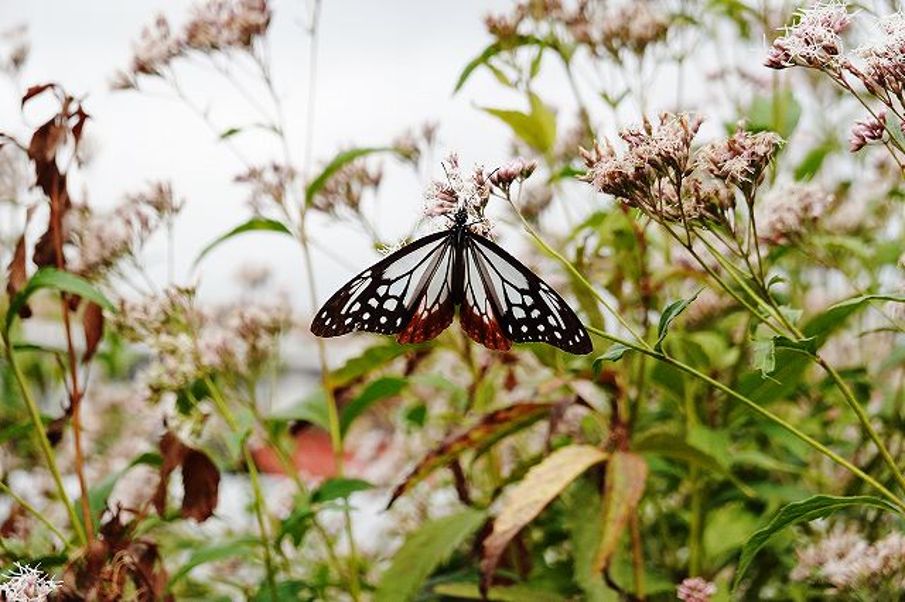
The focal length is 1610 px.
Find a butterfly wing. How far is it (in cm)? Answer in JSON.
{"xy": [393, 294], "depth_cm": 54.7}
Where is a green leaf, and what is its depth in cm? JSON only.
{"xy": [799, 517], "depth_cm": 51.1}
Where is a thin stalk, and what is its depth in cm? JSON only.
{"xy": [577, 276], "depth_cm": 53.8}
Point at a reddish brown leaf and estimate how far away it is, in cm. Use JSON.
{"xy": [473, 440], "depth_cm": 64.7}
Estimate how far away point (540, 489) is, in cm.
59.6
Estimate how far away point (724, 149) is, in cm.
55.4
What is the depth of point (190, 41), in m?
0.76
